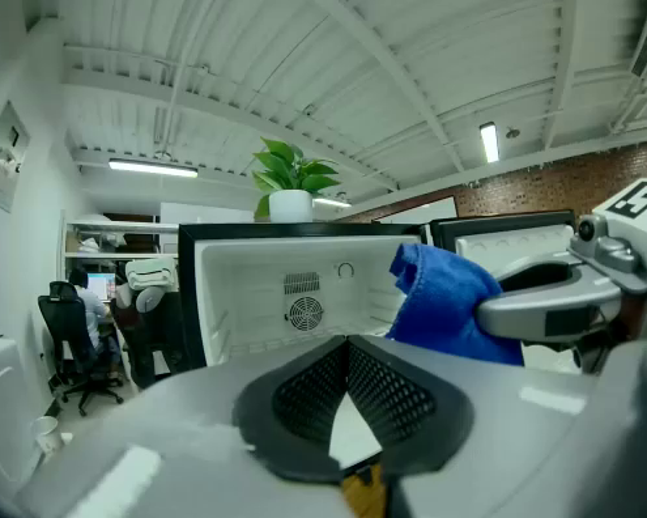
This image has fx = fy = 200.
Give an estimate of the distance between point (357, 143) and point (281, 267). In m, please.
2.88 metres

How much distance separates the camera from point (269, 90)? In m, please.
1.60 metres

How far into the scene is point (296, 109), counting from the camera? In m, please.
1.91 metres

